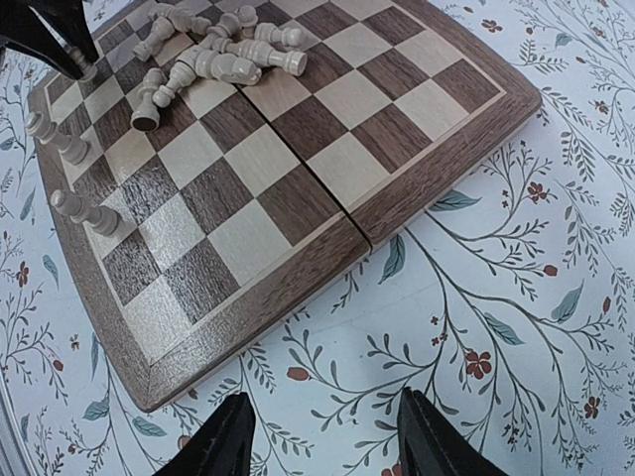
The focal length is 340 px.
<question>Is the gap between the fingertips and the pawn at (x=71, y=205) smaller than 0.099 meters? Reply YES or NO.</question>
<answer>NO</answer>
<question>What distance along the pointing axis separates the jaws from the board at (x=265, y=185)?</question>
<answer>About 0.092 meters.</answer>
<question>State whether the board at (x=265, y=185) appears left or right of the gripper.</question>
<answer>left</answer>
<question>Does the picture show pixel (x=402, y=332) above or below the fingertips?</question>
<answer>Above.</answer>
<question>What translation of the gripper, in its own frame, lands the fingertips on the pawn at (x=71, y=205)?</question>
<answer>Left by 0.118 meters, then up by 0.044 meters, then forward by 0.062 meters.</answer>
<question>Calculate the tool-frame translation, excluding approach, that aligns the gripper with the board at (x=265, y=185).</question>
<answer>Left by 0.026 meters, then up by 0.041 meters.</answer>
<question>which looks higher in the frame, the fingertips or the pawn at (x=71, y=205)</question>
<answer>The pawn at (x=71, y=205).</answer>
